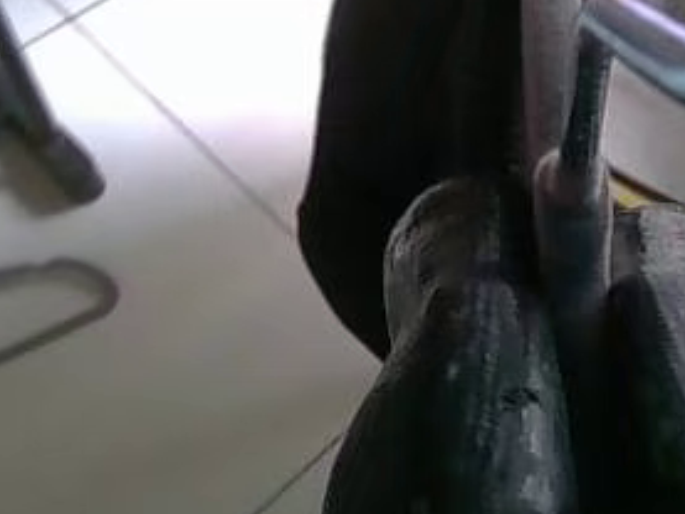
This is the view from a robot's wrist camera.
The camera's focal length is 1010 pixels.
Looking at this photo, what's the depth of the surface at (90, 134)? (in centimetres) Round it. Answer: 98
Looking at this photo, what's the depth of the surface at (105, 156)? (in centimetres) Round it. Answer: 97
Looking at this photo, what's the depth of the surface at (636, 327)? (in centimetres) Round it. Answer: 7
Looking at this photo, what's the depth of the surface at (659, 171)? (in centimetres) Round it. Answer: 49
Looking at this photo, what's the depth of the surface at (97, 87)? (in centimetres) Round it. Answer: 101
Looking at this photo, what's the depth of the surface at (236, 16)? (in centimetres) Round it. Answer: 106
